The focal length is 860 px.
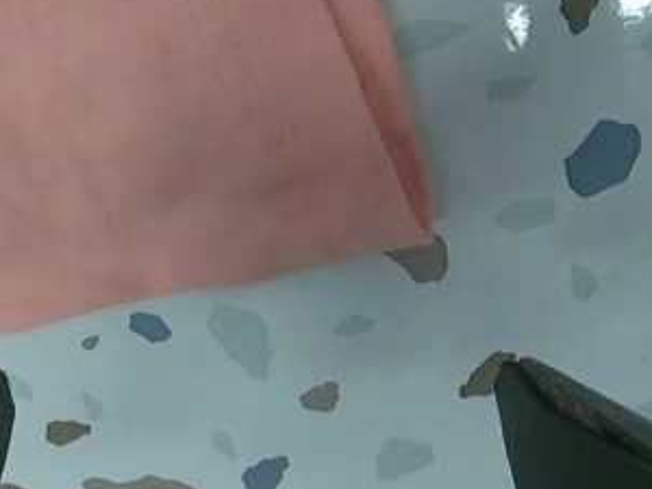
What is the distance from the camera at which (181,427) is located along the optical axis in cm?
20.5

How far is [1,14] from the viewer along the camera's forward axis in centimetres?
16.2

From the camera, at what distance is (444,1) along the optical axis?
0.154 metres

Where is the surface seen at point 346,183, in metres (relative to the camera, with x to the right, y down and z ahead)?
(0.004, -0.012, 0.171)

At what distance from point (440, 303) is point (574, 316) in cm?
2.7

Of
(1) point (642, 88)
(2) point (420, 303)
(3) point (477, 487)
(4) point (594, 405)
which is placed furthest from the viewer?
(3) point (477, 487)

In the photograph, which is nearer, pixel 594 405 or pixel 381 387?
pixel 594 405

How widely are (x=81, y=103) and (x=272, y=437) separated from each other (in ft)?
0.295

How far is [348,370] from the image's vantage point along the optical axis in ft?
0.630

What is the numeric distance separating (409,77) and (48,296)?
9.5 cm

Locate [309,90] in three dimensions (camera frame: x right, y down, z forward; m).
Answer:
(-0.003, -0.029, 0.163)

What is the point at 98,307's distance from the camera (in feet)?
0.627

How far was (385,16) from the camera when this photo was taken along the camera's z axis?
0.512ft

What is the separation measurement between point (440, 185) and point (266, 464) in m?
0.084

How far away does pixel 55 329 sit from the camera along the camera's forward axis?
196 mm

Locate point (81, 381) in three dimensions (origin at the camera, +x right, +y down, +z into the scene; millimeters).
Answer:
(-59, 33, 202)

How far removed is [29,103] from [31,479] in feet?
0.343

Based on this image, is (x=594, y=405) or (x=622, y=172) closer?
(x=594, y=405)

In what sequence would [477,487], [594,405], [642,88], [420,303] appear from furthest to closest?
[477,487], [420,303], [642,88], [594,405]

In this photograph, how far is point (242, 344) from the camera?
7.56 inches

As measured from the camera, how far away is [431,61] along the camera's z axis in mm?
159

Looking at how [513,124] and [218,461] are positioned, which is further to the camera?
[218,461]
